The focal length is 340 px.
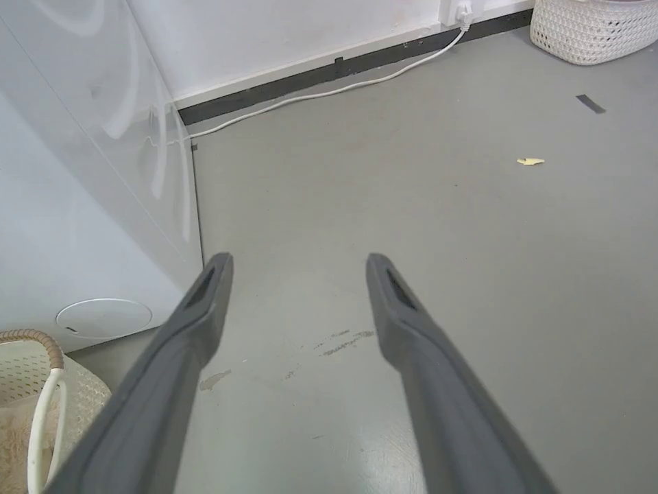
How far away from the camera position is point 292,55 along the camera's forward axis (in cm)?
74.7

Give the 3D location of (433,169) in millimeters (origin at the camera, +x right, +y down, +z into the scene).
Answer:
(189, -142, 636)

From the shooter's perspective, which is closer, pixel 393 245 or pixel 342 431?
pixel 342 431

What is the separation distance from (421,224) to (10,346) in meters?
0.593

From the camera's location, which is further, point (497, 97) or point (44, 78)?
point (497, 97)

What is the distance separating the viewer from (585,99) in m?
0.706

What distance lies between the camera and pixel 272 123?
0.763 metres

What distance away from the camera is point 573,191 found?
0.581 m

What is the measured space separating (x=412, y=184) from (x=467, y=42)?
506mm

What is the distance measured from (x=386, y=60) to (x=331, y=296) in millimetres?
620

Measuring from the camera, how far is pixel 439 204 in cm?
59.2

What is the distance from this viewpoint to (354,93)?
0.790 meters

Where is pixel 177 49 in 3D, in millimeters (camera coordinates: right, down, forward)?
(-315, -416, 660)

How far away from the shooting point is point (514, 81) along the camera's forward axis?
2.487 feet

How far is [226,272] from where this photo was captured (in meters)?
0.101

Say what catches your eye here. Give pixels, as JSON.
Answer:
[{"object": "white cable", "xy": [358, 84]}]

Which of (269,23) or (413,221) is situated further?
(269,23)

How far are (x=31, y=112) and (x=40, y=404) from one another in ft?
0.835
